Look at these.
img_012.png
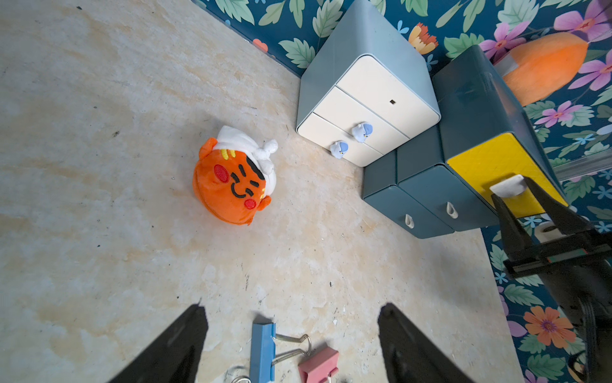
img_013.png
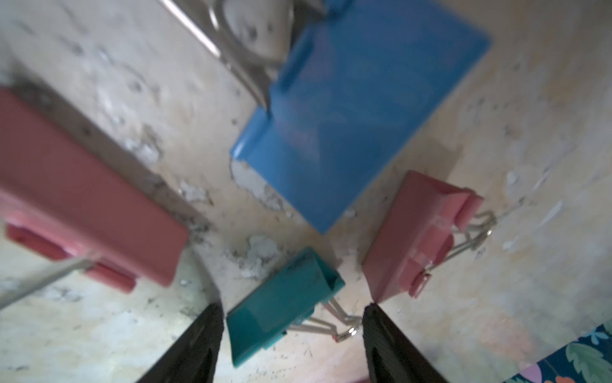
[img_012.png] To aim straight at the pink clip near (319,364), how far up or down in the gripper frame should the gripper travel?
Around 19.9cm down, I think.
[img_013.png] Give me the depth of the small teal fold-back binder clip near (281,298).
That's 8.5cm.
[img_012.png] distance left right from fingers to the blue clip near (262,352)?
Roughly 3.6cm left for the blue clip near (262,352).
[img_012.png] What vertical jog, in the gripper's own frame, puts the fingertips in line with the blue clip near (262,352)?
Offset is 15.7cm down.
